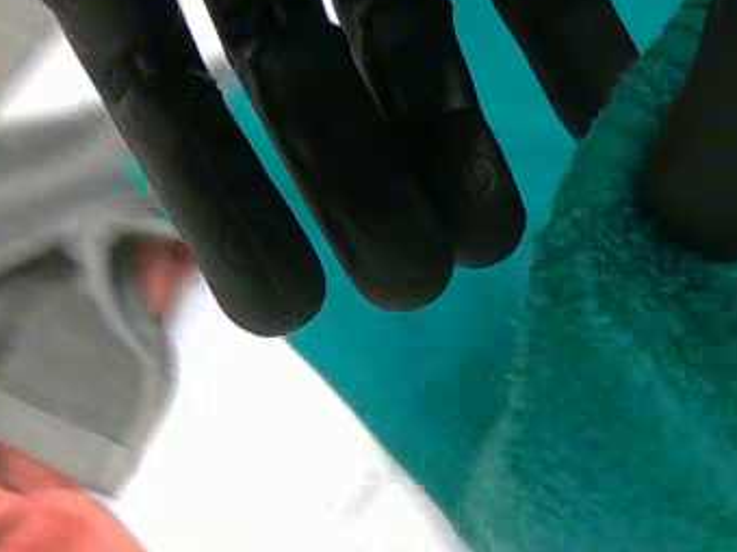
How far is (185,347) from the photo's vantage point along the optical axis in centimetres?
35.1

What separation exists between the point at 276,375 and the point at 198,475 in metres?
0.044

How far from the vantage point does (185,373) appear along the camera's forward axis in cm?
34.3

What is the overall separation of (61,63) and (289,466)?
47.4 cm

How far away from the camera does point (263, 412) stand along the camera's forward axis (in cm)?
31.1

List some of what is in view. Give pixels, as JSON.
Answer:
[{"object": "towel", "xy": [733, 485]}]

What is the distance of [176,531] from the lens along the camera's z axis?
30.3 cm

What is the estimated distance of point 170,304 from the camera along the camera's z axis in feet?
1.226

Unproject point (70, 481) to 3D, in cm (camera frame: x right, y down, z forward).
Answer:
(-11.4, 8.1, 34.6)

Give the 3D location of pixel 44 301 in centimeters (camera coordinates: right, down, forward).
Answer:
(-13.3, 1.2, 37.8)

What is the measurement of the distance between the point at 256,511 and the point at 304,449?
0.084ft

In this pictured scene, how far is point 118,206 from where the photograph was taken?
1.226ft

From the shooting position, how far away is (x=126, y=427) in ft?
1.129

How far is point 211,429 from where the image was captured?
320mm
